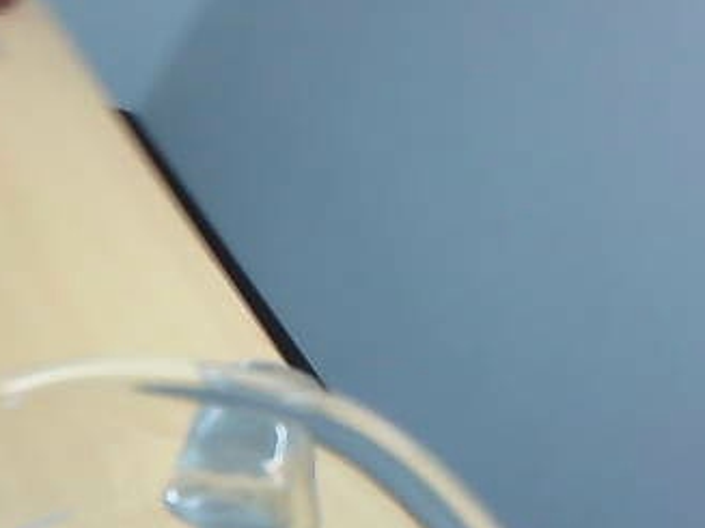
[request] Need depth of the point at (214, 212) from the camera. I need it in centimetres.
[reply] 243 centimetres
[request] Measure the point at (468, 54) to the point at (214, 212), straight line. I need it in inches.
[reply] 31 inches
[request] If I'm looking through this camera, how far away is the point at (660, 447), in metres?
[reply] 1.62 metres
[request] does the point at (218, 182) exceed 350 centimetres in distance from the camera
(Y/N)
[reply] N
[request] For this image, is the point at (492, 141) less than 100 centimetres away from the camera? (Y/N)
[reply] N
